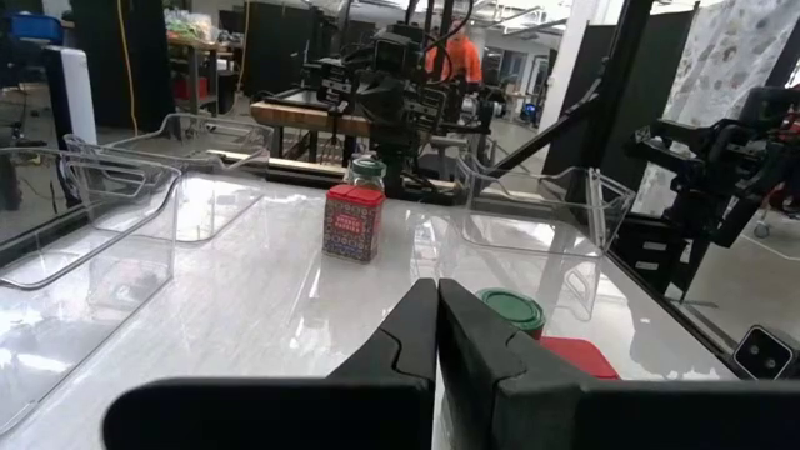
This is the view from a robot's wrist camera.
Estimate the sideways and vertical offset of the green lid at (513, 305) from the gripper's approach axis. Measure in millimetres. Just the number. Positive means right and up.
[56, -71]
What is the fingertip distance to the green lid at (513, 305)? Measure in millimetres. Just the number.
147
